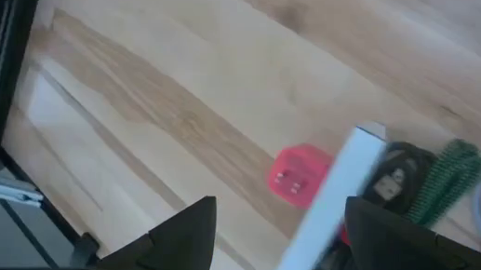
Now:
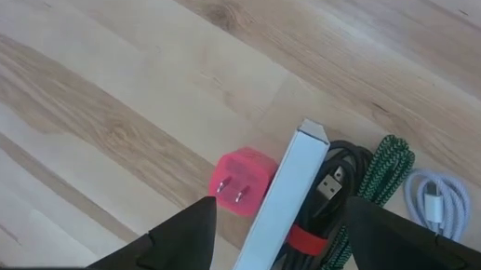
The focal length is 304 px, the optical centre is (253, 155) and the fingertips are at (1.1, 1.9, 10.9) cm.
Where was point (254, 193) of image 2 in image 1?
[310, 186]
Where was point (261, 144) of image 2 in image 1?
[321, 142]
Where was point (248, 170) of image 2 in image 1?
[306, 165]
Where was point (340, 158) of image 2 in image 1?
[402, 160]
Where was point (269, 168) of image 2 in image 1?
[326, 164]
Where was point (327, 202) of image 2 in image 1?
[385, 202]
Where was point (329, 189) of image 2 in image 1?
[387, 190]
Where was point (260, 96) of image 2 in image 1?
[323, 93]
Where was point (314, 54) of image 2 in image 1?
[383, 54]
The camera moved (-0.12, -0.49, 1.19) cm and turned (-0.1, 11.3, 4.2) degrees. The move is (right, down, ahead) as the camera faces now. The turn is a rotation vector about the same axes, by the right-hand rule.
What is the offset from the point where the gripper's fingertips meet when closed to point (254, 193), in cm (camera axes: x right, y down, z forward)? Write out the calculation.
Match in image 1: (310, 186)
Lens distortion: small
With the camera's turn undone = (310, 186) rotated by (0.1, -11.3, -4.2) degrees = (251, 183)
Parallax in y = 183 − 193 = -10 px
Pixels from centre = 183 − 155 = 28 px
Depth = (focal length × move down − pixels from centre × move ahead) ÷ parallax = (304 × (-0.49) − 28 × 1.19) ÷ (-10) = (-148.96 − 33.32) ÷ (-10) = -182.28 ÷ (-10) = 18.2 cm
Right of the camera = (x − centre x) × depth ÷ focal length = (254 − 253) × 18.2 ÷ 304 = 0.1 cm
Down from the camera = (y − centre y) × depth ÷ focal length = (193 − 155) × 18.2 ÷ 304 = 2.3 cm
From the fingertips = (right, down, depth) − fingertips = (0.1, 2.3, 18.2) − (1.1, 1.9, 10.9) = (-1.0, 0.4, 7.3) cm
Between the fingers? no
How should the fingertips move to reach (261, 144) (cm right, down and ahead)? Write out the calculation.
Match in image 1: (321, 142)
Lens distortion: small
With the camera's turn undone = (321, 142) rotated by (0.1, -11.3, -4.2) degrees = (259, 139)
Parallax in y = 139 − 144 = -5 px, too small to triangulate
Estimated depth ≈ 22.0 cm
Right of the camera = (x − centre x) × depth ÷ focal length = (261 − 253) × 22.0 ÷ 304 = 0.6 cm
Down from the camera = (y − centre y) × depth ÷ focal length = (144 − 155) × 22.0 ÷ 304 = -0.8 cm
From the fingertips = (right, down, depth) − fingertips = (0.6, -0.8, 22.0) − (1.1, 1.9, 10.9) = (-0.5, -2.7, 11.1) cm
Between the fingers? no
